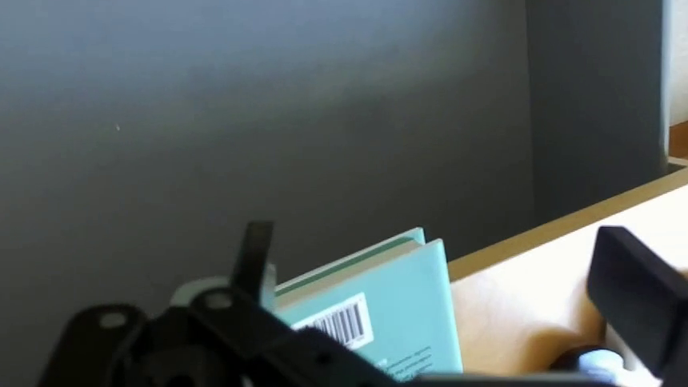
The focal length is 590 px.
Is the point at (270,113) located more distant from the camera compared to the book at pixel (409,307)?
=> Yes.
camera to the point at (171,1) distance pls
In mm, please.
=> It's about 463 millimeters away.
the depth at the point at (505,213)? In mm, please.
=> Somewhere near 686 millimeters.
Calculate the distance from the point at (270,113) to the book at pixel (409,307). In mm, please.
=> I'd say 268 millimeters.
Where along the depth axis is the point at (674,324), counting from the camera? In mm, please.
=> 127 millimeters.
